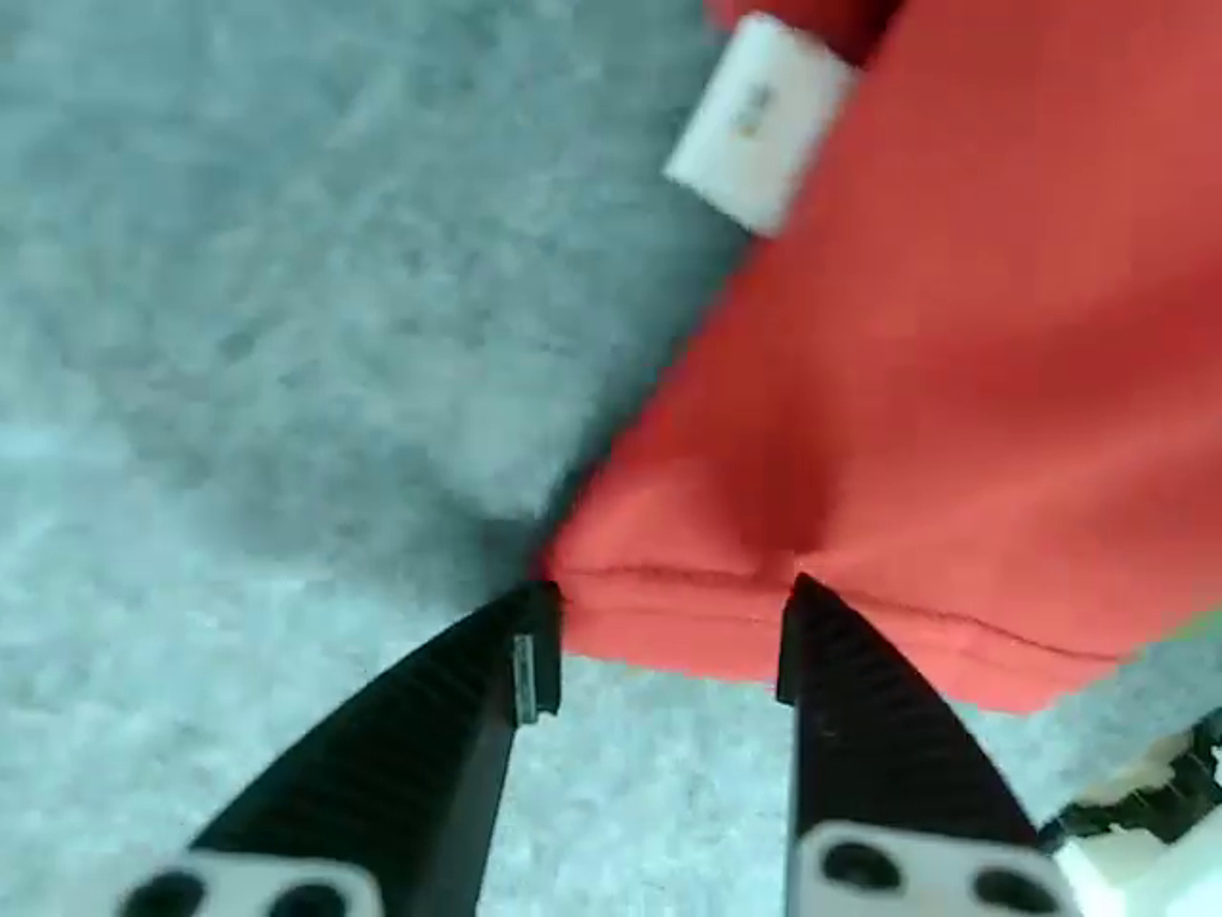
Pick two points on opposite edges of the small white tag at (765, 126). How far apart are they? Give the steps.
Physical size ~ 1.4 cm
Edge pixels: (702, 94), (813, 150)
Apparent size = sqrt((813 - 702)**2 + (150 - 94)**2) = 124 px
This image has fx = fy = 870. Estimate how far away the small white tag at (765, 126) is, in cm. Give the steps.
Distance from the camera = focal length * physical size / apparent size = 870 * 1.4 / 124 = 9.8 cm
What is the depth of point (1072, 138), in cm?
9.7
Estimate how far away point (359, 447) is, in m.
0.102
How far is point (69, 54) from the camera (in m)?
0.074
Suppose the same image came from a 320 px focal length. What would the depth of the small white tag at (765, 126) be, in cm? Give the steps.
Distance from the camera = focal length * physical size / apparent size = 320 * 1.4 / 124 = 3.6 cm
